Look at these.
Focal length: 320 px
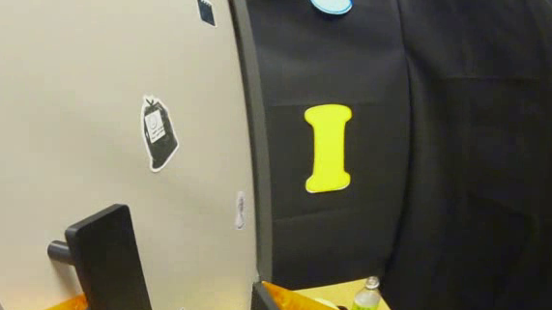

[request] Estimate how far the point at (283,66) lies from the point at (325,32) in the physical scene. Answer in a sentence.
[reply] My estimate is 17 centimetres.
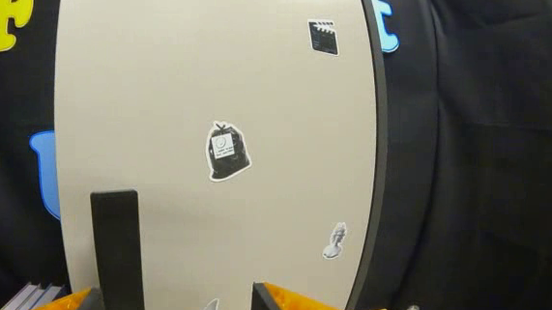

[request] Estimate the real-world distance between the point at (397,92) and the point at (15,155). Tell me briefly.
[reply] Roughly 114 centimetres in a straight line.
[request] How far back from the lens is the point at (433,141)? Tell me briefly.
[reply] Roughly 95 centimetres.
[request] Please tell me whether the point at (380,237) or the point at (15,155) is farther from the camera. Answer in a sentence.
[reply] The point at (380,237) is farther.
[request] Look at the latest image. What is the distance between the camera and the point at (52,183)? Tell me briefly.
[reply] Roughly 67 centimetres.
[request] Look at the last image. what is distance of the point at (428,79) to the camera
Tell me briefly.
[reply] 94 centimetres or so.
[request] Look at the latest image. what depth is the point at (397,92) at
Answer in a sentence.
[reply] Its depth is about 92 centimetres.
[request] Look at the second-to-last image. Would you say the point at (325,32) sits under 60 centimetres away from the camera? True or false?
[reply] False.
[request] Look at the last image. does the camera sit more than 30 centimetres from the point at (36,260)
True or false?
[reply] True.
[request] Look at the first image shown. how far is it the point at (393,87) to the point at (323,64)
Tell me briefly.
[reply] Approximately 23 centimetres.
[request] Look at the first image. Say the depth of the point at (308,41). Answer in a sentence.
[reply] Its depth is about 84 centimetres.
